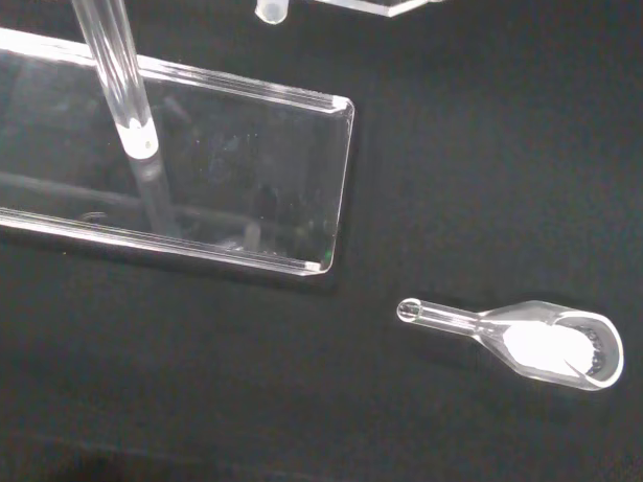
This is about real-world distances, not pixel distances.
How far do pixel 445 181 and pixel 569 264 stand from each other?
0.246 ft

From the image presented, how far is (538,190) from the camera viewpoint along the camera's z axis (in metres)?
0.336

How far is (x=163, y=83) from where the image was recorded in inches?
12.83

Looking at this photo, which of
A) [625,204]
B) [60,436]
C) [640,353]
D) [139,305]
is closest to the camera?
[60,436]

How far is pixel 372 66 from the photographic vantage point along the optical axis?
347 millimetres

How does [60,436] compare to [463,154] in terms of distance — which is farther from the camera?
[463,154]

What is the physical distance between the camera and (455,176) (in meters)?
0.332

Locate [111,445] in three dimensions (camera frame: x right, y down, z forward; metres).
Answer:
(-0.088, 0.086, 0.271)

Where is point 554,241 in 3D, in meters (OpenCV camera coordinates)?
(0.120, 0.000, 0.328)

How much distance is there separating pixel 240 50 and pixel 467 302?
176 mm

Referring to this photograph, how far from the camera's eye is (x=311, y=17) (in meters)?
0.351

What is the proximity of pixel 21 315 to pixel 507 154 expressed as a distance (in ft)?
0.820

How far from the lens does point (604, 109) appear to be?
0.358 m

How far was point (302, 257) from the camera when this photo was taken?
0.307 m

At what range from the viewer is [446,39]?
1.177 ft

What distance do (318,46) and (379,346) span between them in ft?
0.540

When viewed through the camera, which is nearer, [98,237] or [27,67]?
[98,237]

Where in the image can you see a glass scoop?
(534, 341)
